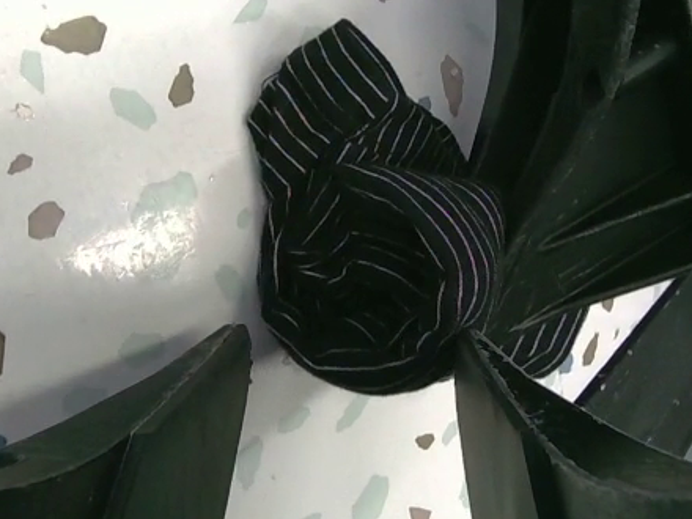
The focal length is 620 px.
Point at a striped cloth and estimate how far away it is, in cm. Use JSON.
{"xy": [382, 239], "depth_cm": 14.9}
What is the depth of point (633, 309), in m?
0.34
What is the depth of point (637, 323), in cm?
35.6
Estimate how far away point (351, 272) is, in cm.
15.3
